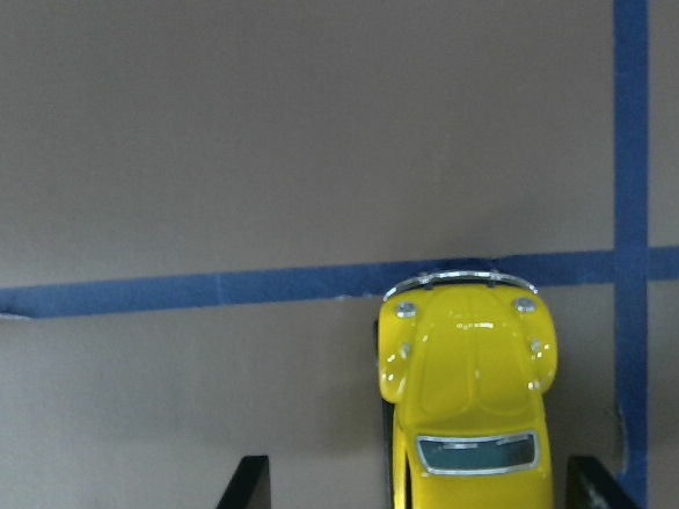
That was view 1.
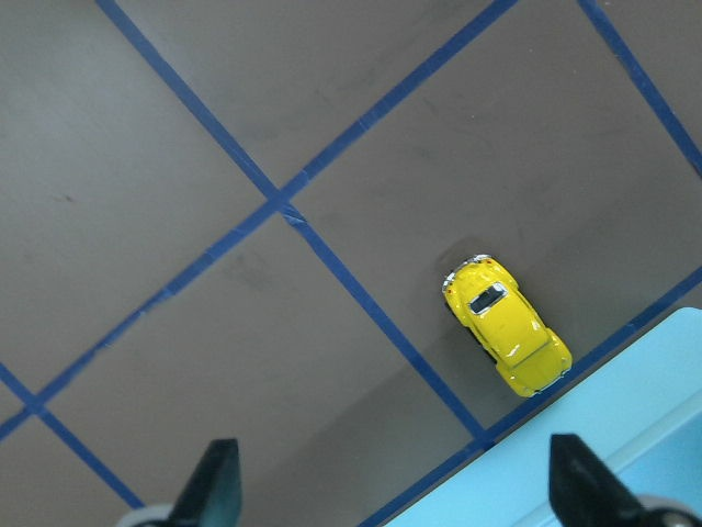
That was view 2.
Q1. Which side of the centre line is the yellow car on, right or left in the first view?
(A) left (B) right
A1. B

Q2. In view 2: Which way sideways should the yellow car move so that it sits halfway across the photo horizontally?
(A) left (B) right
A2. A

